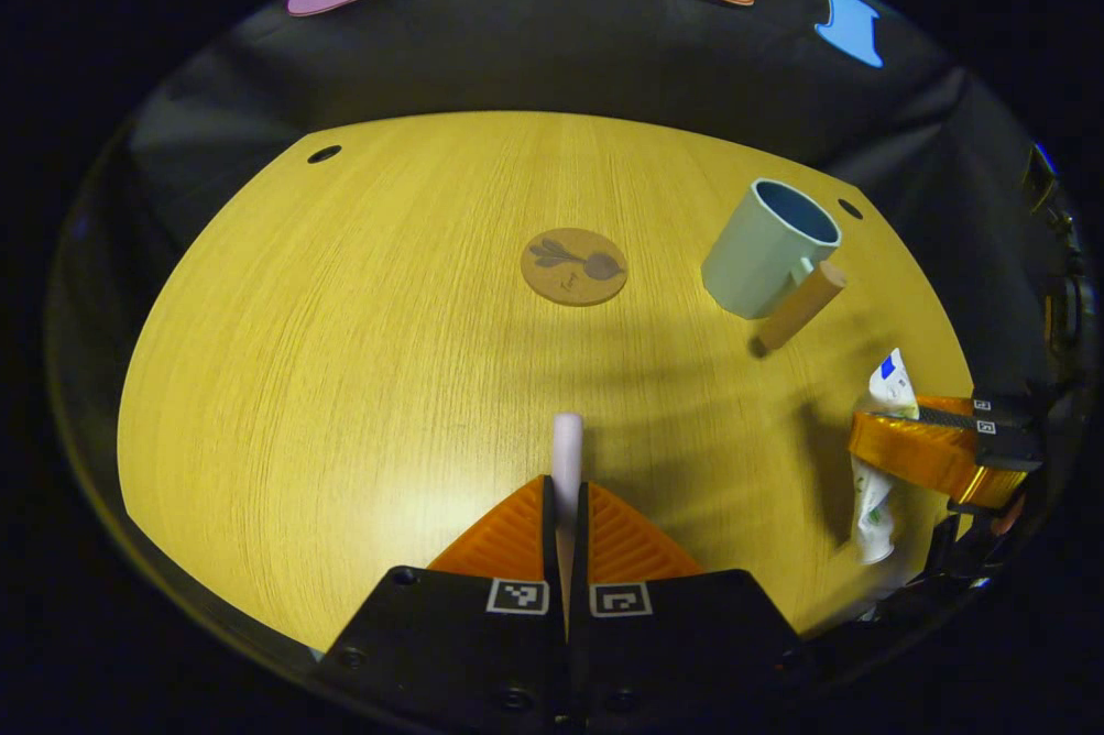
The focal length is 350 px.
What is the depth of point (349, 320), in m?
0.185
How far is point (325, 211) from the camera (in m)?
0.236
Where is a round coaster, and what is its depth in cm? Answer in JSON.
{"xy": [574, 260], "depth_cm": 23.0}
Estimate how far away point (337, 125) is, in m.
0.340
